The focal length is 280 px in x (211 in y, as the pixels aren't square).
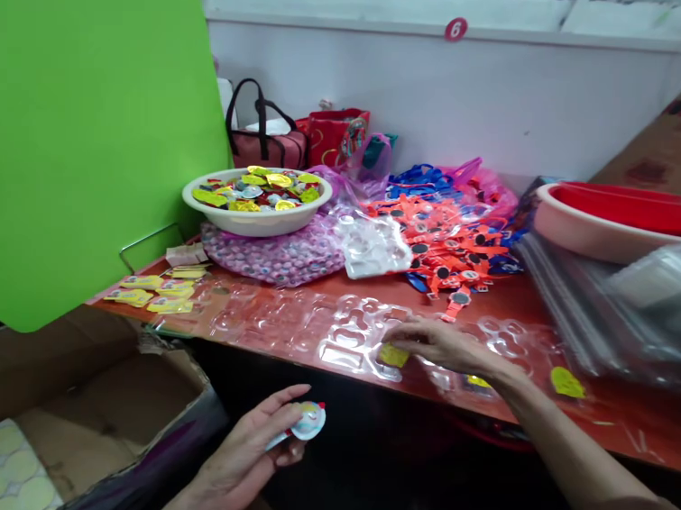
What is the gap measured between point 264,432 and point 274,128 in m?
0.795

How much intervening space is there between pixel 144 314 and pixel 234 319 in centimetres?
15.3

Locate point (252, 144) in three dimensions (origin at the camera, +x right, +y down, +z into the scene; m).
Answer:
(-0.213, -0.343, 0.693)

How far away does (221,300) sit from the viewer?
1.510 feet

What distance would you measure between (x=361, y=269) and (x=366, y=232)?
119 millimetres

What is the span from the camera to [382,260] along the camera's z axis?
0.567m

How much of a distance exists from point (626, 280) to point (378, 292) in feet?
1.176

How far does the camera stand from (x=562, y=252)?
2.043ft

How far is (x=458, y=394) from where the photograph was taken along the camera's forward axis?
38.1 centimetres

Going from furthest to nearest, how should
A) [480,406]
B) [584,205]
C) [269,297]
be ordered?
1. [584,205]
2. [269,297]
3. [480,406]

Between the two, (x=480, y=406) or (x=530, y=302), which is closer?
(x=480, y=406)

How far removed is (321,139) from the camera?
2.505 feet

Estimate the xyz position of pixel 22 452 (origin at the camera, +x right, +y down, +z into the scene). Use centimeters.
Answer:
(-63.0, 51.6, 44.6)

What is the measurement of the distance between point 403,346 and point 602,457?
0.212 meters

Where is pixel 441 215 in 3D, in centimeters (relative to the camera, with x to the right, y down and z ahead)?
(22.6, -11.2, 68.5)

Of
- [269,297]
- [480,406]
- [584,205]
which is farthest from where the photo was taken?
[584,205]

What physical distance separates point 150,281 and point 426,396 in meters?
0.516

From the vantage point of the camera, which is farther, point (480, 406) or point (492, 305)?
point (492, 305)

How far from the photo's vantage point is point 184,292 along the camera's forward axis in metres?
0.471

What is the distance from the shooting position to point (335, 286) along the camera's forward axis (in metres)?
0.566

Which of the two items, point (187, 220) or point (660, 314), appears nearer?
point (660, 314)

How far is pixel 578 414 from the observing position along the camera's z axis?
38.9 centimetres

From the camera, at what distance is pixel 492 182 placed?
0.846 meters
